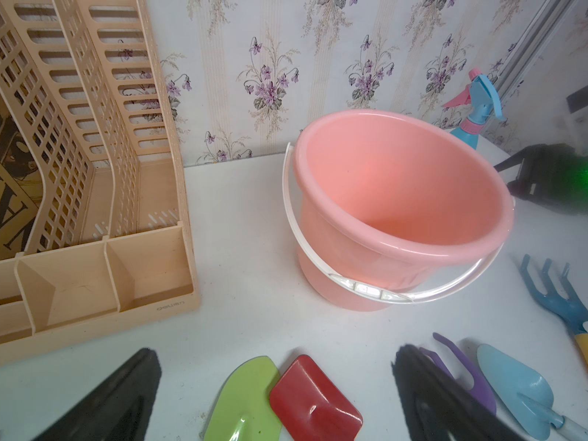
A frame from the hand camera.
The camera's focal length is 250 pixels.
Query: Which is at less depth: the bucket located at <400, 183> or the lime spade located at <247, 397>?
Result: That's the lime spade.
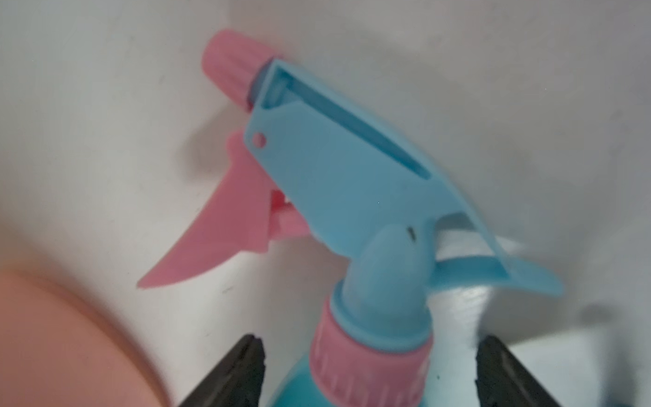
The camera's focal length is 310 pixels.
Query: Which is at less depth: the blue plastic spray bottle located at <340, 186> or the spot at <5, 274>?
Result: That's the blue plastic spray bottle located at <340, 186>.
